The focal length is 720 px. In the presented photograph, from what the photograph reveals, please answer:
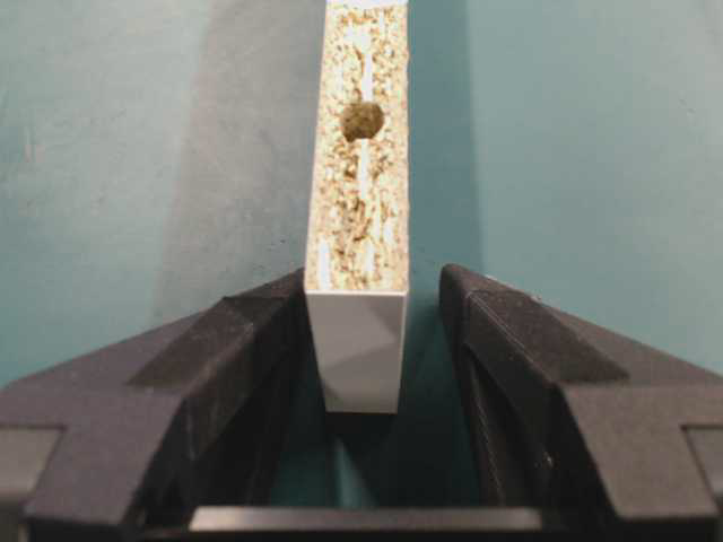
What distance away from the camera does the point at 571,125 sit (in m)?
0.171

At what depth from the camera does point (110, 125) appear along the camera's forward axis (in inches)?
6.90

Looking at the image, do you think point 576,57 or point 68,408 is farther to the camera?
point 576,57

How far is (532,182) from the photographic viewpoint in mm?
164

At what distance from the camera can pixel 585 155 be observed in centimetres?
16.7

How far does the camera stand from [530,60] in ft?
0.594

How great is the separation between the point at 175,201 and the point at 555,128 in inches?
3.57

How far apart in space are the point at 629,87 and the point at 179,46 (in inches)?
4.49

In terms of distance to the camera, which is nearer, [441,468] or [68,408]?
[68,408]

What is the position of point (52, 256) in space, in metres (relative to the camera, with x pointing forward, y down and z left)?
(0.158, -0.002, 0.066)

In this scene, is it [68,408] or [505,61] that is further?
[505,61]

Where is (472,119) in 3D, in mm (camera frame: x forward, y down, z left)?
(173, -35, -30)

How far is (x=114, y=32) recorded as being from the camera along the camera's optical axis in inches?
7.42

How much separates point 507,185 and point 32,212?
0.357ft

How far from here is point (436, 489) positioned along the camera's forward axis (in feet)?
0.458

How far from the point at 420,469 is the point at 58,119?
0.120 metres

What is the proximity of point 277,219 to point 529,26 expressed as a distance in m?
0.086

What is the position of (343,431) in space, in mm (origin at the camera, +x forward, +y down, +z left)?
(156, 36, 1)

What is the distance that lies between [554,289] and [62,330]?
0.356 feet

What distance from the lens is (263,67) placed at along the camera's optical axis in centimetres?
18.1

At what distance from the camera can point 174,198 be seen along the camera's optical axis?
0.164 metres
